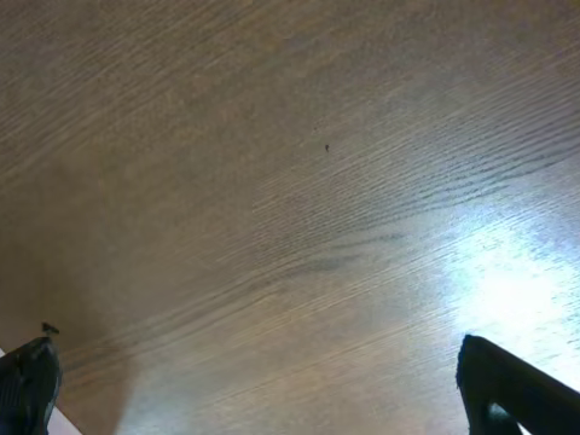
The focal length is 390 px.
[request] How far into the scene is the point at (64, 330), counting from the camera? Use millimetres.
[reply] 314 mm
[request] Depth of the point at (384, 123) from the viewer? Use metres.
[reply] 0.270 m
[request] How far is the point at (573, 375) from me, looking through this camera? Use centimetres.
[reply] 34.3 cm
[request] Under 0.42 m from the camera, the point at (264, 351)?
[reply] yes
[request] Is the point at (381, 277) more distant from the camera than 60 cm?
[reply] no
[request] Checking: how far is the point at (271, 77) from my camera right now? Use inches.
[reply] 10.1 in
